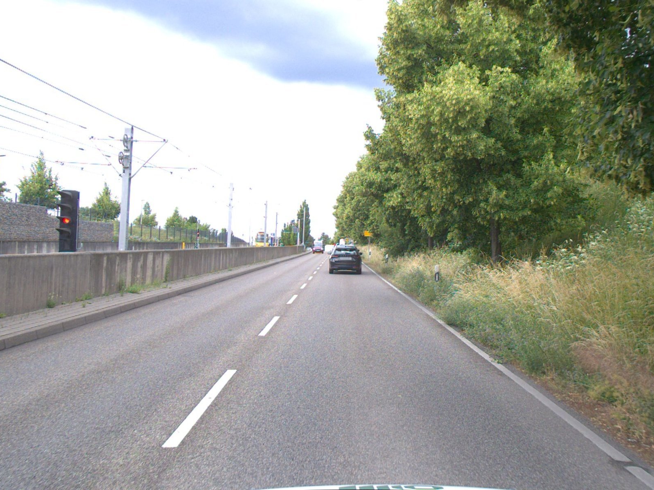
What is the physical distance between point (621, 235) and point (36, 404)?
13.7 metres

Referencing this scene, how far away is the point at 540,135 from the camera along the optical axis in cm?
1867

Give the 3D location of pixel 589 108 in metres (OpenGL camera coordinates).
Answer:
(2.39, 1.19, -5.90)

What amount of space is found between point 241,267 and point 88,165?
9.76 m

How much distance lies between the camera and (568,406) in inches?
252

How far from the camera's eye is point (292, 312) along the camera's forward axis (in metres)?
15.0

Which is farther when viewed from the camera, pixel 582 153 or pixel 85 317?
pixel 85 317

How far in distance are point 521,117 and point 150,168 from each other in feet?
67.2

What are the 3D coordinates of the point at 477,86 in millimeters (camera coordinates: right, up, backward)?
(3538, 3564, -15393)

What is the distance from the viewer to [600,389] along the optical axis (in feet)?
22.2

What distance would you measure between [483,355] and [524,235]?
12.2 meters

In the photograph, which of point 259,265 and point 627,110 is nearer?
point 627,110

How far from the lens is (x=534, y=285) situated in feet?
33.2

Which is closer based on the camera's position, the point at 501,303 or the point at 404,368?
the point at 404,368

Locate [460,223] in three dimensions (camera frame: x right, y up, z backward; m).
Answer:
(3.92, 0.62, -19.21)

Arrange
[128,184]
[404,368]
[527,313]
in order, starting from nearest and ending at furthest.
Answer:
[404,368], [527,313], [128,184]

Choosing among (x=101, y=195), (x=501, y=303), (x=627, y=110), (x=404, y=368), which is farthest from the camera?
(x=101, y=195)

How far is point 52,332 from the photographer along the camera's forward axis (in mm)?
11077

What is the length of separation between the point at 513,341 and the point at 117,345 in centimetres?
587

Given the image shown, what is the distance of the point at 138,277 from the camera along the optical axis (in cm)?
1875

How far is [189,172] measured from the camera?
3222cm

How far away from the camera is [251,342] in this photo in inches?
409

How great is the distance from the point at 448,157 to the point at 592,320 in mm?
7792
